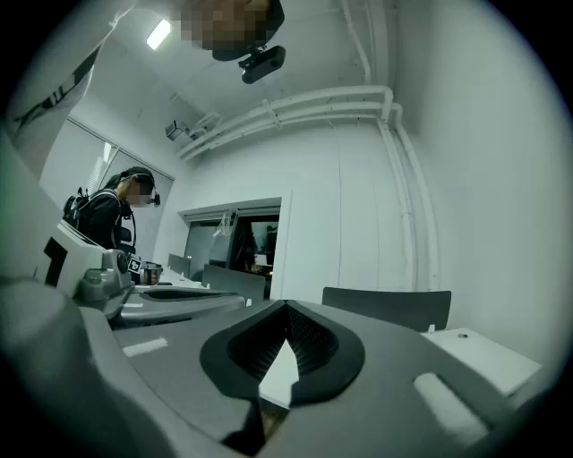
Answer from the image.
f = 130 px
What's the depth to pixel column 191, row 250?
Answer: 2.180m.
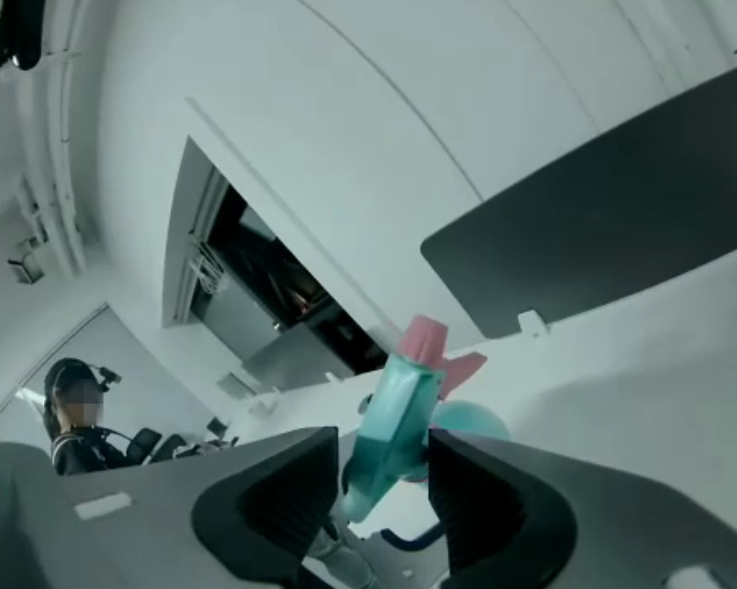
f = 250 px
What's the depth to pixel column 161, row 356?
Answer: 1.839m.
